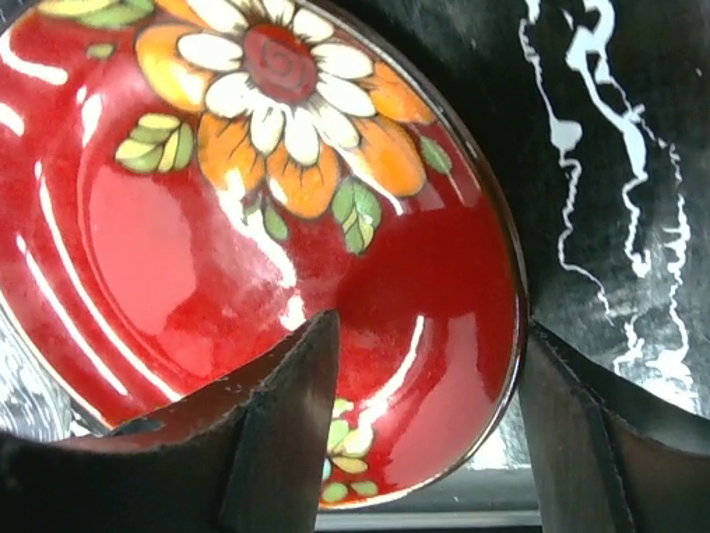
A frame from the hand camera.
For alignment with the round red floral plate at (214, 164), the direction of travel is left.
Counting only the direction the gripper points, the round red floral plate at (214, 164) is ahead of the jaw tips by 1.1 inches.
